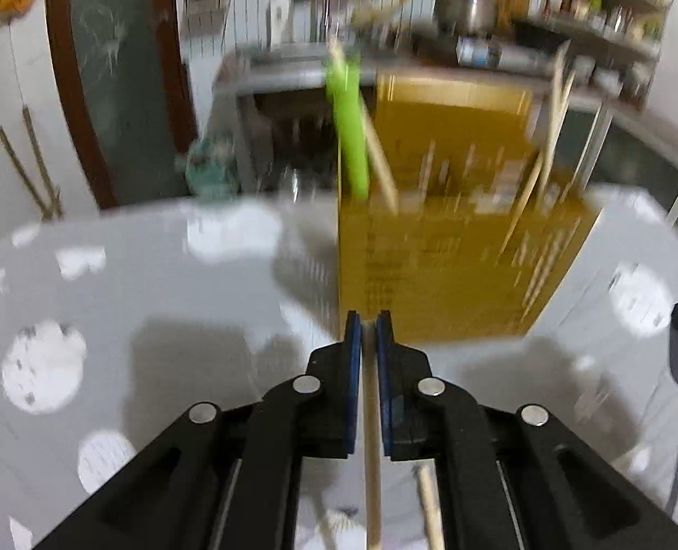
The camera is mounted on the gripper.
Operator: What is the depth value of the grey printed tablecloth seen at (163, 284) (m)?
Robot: It's 0.269 metres away.
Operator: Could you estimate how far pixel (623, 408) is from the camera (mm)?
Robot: Estimated at 178 millimetres.
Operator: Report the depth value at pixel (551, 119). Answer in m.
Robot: I'd estimate 0.177 metres.
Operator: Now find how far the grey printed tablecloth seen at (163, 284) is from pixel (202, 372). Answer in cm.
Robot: That's roughly 9.7 centimetres.
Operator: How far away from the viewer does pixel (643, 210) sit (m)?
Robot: Around 0.351 metres.
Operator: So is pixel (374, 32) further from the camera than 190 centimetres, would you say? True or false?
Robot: False.
